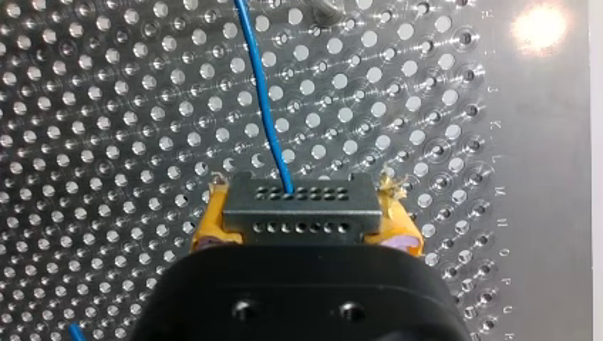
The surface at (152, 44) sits 268 millimeters from the camera.
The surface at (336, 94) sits 257 millimeters from the camera.
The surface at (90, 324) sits 340 millimeters from the camera.
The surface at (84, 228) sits 315 millimeters from the camera.
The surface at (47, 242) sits 325 millimeters from the camera.
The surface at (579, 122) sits 238 millimeters from the camera.
